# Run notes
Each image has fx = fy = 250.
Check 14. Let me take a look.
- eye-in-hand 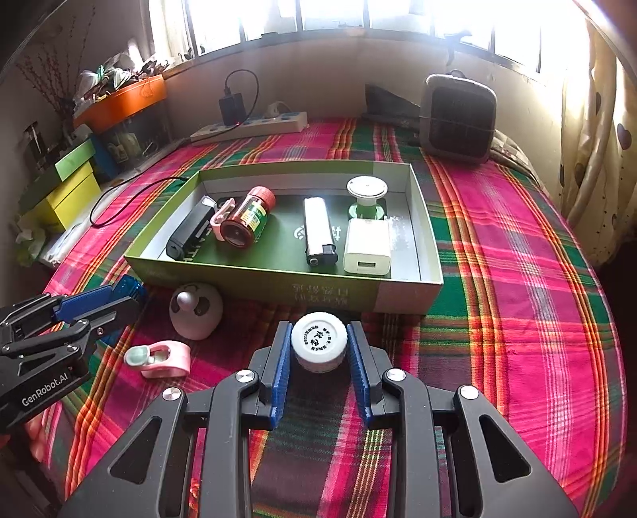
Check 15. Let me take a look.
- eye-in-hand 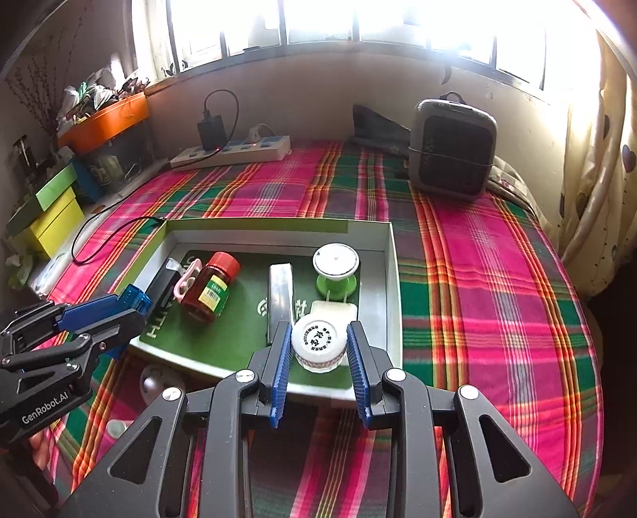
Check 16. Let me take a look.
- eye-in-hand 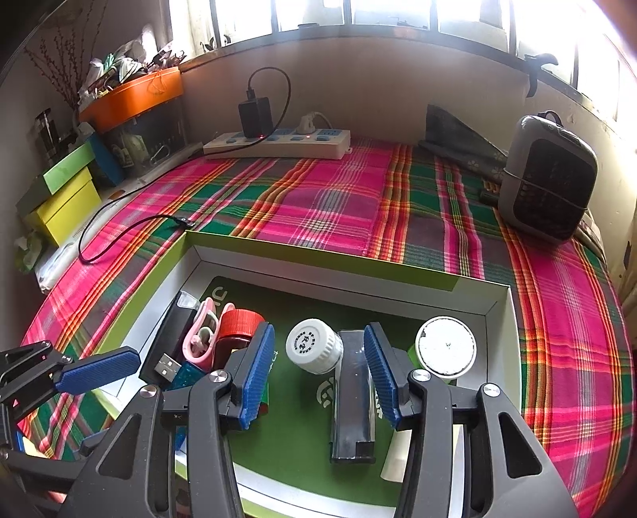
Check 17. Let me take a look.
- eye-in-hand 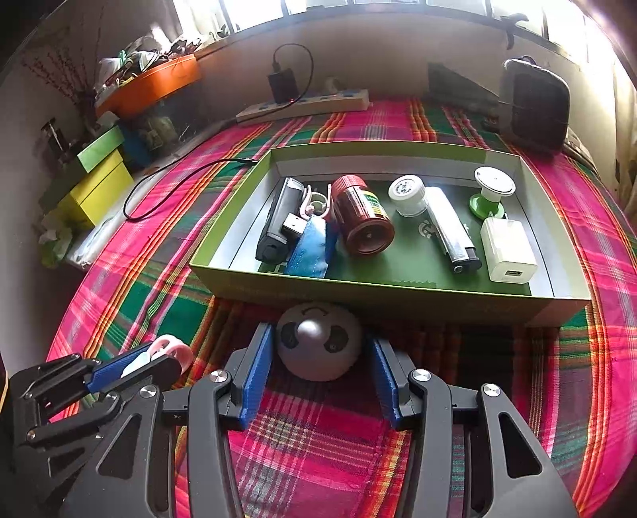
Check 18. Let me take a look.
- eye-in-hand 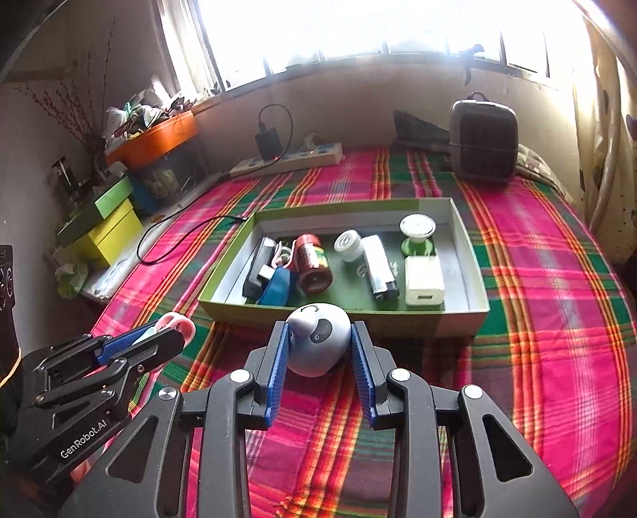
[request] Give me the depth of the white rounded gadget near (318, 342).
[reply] 11.3 centimetres
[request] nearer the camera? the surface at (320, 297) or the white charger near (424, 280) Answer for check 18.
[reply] The white charger near (424, 280)
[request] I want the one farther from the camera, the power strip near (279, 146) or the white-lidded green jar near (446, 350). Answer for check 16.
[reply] The power strip
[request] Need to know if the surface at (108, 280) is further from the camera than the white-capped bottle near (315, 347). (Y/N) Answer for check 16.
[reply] Y
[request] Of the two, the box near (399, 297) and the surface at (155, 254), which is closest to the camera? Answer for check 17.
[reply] The box near (399, 297)
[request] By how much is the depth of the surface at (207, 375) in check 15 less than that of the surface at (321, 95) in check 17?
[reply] 24.8 centimetres
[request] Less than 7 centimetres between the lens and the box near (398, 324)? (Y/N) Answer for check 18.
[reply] N
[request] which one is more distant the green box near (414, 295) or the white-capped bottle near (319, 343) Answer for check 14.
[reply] The green box
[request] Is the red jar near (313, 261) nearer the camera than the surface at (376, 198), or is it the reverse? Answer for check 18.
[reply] The red jar near (313, 261)
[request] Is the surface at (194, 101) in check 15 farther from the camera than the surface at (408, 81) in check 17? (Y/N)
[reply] Y
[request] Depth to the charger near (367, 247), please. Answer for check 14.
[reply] 16.6 centimetres
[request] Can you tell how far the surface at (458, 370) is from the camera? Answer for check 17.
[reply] 10.4 centimetres
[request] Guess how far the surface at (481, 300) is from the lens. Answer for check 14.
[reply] 15.1 centimetres
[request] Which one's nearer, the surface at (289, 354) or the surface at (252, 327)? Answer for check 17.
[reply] The surface at (289, 354)
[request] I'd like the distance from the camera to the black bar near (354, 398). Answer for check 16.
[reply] 11.2 centimetres
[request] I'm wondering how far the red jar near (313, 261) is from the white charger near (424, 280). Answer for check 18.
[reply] 9.7 centimetres
